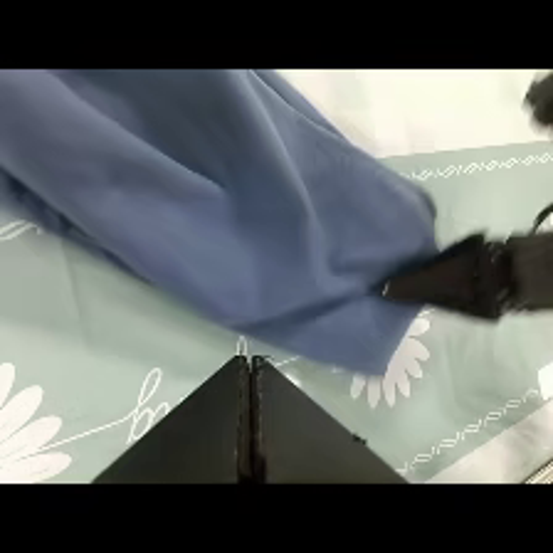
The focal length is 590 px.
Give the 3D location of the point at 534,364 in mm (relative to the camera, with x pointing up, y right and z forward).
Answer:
(-78, 276, 590)

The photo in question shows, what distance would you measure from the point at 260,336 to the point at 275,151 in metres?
0.121

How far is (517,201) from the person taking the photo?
59.5cm

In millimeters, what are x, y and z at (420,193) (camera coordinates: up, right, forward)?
(77, 135, 492)

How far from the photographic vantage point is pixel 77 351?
32.4cm

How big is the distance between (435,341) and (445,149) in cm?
17.4

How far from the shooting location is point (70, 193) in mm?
319

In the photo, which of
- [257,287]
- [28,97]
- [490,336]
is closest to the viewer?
[28,97]

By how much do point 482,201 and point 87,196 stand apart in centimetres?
38.7

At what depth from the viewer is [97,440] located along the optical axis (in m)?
0.326

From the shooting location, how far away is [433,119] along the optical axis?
1.723 ft

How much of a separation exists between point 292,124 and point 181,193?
104 mm

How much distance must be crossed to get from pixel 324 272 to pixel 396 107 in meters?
0.176

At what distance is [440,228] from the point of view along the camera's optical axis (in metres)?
0.519

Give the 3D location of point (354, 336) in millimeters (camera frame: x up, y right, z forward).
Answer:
(-38, 71, 438)

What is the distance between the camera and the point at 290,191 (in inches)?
15.34

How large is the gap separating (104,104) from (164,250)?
0.089m

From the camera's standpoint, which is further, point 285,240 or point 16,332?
point 285,240

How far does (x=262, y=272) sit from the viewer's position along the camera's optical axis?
1.289 feet

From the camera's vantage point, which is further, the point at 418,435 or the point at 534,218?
the point at 534,218

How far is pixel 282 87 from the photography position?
42.1 centimetres

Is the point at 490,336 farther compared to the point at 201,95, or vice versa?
the point at 490,336

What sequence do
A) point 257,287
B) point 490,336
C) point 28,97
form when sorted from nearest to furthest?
point 28,97
point 257,287
point 490,336
